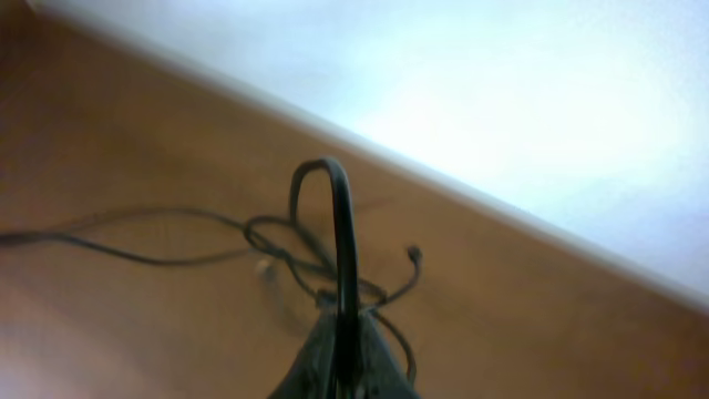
The photo places the point at 551,38 at a depth of 12.8 inches.
The distance from the camera to the point at 361,341 comes out to 3.0 inches.
The depth of the point at 593,319 is 19.3 inches.
A straight line from the point at 289,131 to the point at 361,341 would be 22.1 inches long.
